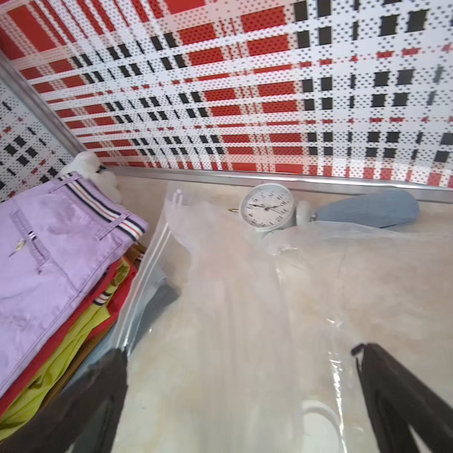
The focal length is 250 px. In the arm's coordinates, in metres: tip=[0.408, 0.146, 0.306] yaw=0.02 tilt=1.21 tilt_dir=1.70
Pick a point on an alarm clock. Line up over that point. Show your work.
Alarm clock: at (268, 208)
Spot straight below the gripper: (302, 437)
Offset right in the picture ≈ -0.011 m
Offset up in the picture ≈ 0.311 m
Picture right, in the arm's axes = (cos(yaw), sin(yaw)) = (cos(0.02), sin(0.02)) = (1.000, 0.020)
Picture up, in the arm's axes = (-sin(yaw), cos(yaw)) = (-0.020, 1.000)
Move = offset right × picture right + offset up × picture up = -0.011 × (1.000, 0.020) + 0.311 × (-0.020, 1.000) = (-0.017, 0.311) m
Goal = tip + move = (0.408, 0.146) + (-0.017, 0.311) = (0.391, 0.457) m
Distance to move = √((-0.017)² + 0.311²) = 0.311 m
Lined up already (within 0.02 m)? 0.311 ≥ 0.02, so no
